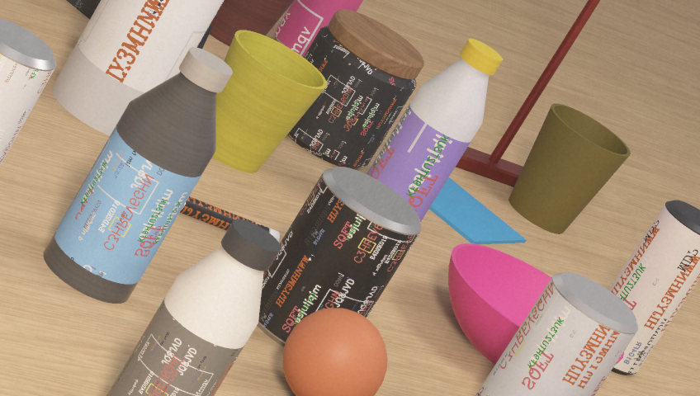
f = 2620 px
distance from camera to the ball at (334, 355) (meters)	1.60
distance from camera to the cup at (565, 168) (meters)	2.21
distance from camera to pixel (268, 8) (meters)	2.20
